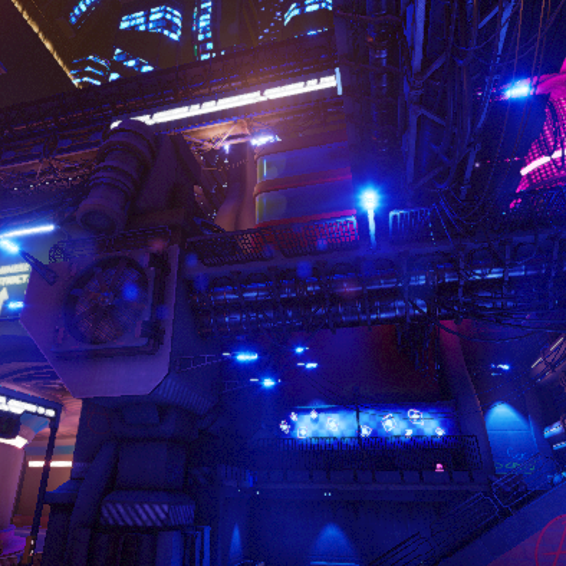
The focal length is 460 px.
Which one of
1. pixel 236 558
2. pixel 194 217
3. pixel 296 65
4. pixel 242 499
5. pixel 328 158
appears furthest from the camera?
pixel 296 65

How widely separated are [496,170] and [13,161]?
53.8 m

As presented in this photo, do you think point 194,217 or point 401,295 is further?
point 194,217

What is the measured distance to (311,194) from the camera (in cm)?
4419

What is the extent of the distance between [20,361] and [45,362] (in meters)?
1.69

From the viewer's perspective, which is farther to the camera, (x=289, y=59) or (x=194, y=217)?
(x=289, y=59)

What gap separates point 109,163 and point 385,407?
24966 millimetres

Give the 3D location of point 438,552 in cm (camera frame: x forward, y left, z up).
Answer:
(2484, -774, -1360)

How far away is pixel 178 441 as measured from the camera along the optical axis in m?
19.9

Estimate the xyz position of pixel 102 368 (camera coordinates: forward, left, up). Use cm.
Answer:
(1742, 707, -329)

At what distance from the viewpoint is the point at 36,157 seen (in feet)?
174

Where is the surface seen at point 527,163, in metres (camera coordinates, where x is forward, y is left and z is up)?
(32.14, -16.16, 8.12)

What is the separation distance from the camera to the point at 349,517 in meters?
26.1

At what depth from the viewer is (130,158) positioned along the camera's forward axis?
26502 millimetres

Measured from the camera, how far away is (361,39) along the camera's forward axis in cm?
1649

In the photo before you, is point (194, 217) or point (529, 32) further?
point (194, 217)

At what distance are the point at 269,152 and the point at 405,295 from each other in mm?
32456

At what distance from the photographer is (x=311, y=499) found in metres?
26.8

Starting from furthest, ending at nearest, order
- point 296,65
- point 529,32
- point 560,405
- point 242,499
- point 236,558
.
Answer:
point 296,65, point 560,405, point 242,499, point 236,558, point 529,32

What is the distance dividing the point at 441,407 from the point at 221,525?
18.4 meters

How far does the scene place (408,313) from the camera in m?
18.9

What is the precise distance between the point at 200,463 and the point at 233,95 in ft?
126

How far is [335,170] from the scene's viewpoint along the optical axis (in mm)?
44665
